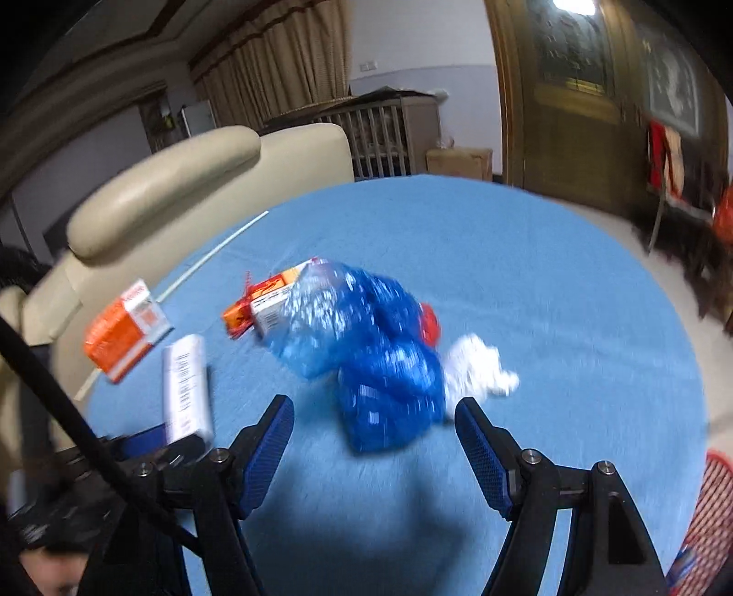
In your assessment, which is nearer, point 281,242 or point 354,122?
point 281,242

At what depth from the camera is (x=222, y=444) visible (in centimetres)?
20.9

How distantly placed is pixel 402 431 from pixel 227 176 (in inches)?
26.62

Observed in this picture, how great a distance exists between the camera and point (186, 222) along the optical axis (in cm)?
51.2

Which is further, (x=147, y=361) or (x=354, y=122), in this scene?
(x=354, y=122)

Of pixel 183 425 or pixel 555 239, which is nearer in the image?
pixel 183 425

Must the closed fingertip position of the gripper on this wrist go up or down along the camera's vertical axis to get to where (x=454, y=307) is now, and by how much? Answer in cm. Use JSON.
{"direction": "up", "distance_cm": 5.1}

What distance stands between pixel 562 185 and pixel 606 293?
2.353m

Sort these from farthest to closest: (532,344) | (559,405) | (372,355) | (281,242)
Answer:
(281,242) → (532,344) → (559,405) → (372,355)

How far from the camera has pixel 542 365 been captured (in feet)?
0.698

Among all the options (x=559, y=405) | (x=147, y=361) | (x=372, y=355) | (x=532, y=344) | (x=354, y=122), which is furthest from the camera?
(x=354, y=122)

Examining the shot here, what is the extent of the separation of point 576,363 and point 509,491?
0.666ft

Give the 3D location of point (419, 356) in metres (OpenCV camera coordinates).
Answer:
(0.029, 0.020, 0.159)

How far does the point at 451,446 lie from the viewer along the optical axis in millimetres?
185

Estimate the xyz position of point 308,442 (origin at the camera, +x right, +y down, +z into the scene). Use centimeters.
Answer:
(-4.8, 9.5, 20.5)

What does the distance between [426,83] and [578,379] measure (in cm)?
265.3

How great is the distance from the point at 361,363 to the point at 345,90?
3048 millimetres

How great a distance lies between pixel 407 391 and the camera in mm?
157

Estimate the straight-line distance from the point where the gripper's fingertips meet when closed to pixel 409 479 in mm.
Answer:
89

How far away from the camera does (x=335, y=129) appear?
0.787 metres

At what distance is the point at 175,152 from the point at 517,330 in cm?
70.1

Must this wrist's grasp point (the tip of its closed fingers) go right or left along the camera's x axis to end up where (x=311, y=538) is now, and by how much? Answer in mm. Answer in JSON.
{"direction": "left", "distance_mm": 41}

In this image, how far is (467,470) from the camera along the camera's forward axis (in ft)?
0.554

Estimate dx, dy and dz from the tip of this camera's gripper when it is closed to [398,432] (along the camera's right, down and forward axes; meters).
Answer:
(0.017, 0.033, 0.038)

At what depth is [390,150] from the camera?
5.883 ft

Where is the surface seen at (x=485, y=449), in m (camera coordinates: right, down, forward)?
(0.039, 0.043, 0.083)

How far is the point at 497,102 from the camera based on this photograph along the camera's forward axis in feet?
5.220
